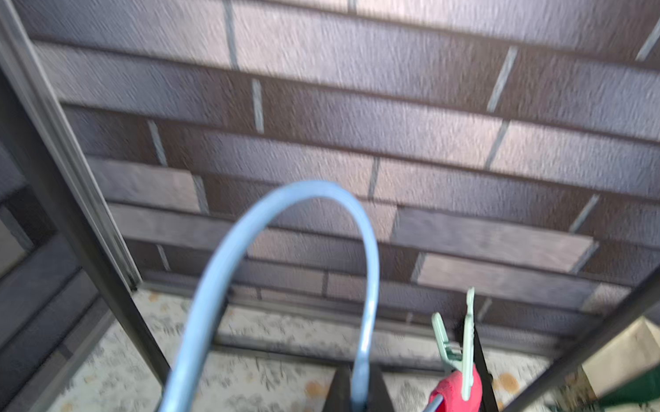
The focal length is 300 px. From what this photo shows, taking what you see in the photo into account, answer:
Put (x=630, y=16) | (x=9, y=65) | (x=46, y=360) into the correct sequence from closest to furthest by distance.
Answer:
(x=630, y=16)
(x=9, y=65)
(x=46, y=360)

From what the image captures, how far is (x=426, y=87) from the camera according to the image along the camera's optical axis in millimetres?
394

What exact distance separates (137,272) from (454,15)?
2.562 feet

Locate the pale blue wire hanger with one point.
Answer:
[315,186]

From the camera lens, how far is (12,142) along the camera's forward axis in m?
0.236

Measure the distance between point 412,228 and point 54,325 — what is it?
0.674 m

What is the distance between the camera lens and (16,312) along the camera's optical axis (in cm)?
51.0

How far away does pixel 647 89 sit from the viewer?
350 millimetres

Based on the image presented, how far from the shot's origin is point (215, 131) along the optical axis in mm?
477

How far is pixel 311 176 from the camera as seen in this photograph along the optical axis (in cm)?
50.0

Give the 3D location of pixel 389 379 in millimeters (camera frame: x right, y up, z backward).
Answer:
(119, -320, -573)

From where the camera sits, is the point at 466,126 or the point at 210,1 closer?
the point at 210,1

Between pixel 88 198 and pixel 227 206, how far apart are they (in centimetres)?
25.0

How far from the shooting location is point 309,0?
0.359 meters

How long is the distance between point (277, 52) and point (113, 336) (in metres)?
0.594

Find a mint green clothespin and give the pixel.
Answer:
(468, 352)

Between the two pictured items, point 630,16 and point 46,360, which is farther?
point 46,360

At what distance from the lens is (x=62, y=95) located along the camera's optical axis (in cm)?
48.3

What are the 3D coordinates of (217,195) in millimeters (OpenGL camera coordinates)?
(-200, 16, -553)
